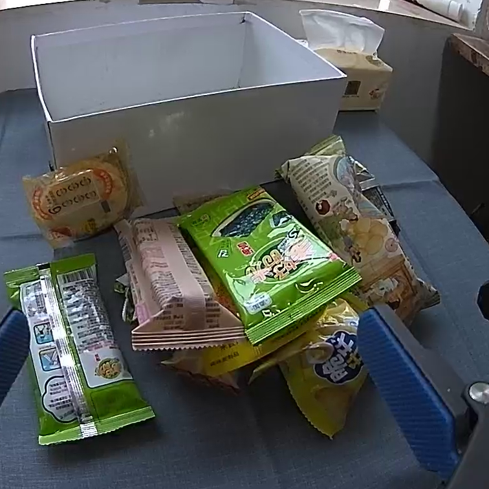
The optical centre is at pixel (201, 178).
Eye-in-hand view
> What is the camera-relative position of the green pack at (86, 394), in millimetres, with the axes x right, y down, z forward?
(-72, 132, 231)
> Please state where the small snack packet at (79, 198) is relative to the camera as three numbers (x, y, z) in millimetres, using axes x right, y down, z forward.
(-91, 4, 301)
